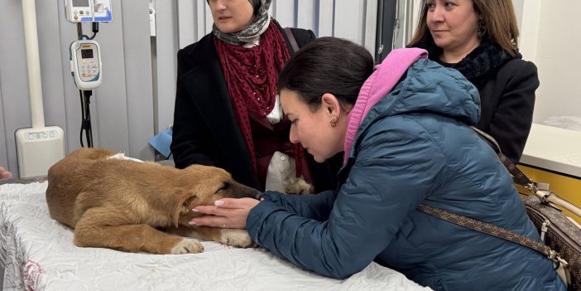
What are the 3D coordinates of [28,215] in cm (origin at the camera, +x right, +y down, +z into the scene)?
(-77, 21, 155)

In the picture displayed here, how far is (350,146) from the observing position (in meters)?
1.20

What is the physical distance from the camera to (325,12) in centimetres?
332

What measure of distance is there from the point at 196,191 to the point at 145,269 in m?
0.26

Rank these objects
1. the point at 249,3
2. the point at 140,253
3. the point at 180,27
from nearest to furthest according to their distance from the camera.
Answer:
the point at 140,253, the point at 249,3, the point at 180,27

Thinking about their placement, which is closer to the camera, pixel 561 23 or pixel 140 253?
pixel 140 253

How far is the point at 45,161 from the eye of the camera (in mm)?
2408

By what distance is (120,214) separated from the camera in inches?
53.5

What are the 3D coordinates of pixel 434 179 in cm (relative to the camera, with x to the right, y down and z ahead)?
(30, 7, 108)

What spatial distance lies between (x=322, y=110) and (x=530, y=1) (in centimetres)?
262

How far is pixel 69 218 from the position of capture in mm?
1446

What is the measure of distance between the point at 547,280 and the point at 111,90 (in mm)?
2238

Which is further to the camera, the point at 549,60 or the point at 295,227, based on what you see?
the point at 549,60

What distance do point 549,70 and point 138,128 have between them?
2535mm

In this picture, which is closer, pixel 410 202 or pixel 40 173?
pixel 410 202

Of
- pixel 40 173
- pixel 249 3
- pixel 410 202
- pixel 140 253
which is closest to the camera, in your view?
pixel 410 202

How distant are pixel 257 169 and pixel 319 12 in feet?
5.74

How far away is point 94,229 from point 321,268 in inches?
23.4

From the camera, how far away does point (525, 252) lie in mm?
1197

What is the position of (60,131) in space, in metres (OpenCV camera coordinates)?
(-1.07, -0.07, 2.45)

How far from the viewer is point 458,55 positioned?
195 centimetres

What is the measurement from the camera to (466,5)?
185 centimetres

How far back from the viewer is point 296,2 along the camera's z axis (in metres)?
3.21
